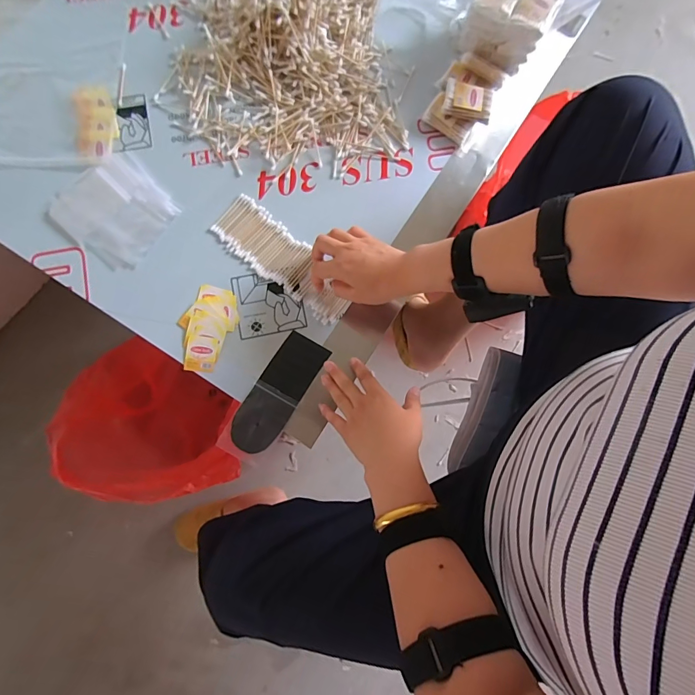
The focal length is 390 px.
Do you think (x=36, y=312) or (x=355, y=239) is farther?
(x=36, y=312)

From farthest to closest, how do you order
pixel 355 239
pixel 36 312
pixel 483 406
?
1. pixel 36 312
2. pixel 483 406
3. pixel 355 239

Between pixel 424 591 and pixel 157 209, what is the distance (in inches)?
22.26

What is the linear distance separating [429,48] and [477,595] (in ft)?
2.432

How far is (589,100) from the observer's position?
16.72 inches

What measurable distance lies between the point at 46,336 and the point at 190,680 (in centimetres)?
87.4

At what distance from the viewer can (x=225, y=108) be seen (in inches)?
23.12

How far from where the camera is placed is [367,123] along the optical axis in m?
0.591

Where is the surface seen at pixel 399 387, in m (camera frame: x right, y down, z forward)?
(0.133, 0.103, 0.996)

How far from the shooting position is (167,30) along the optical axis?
61.9 cm

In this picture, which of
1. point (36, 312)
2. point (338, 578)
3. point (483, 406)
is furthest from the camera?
point (36, 312)

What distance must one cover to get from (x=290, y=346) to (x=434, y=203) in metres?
0.300

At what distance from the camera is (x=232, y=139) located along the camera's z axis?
0.581 meters

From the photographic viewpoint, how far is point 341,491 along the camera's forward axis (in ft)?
3.059

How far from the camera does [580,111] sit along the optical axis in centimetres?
42.8

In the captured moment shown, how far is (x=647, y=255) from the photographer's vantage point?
0.905 feet

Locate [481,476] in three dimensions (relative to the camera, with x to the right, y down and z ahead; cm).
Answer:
(16.6, 15.9, 48.4)

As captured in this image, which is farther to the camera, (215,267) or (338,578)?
(215,267)

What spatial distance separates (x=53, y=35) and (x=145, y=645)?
1156 mm

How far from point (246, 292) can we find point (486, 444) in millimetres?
389

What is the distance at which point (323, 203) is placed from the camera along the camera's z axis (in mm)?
575

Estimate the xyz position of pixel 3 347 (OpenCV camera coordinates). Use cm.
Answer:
(-87.2, -0.1, 99.0)
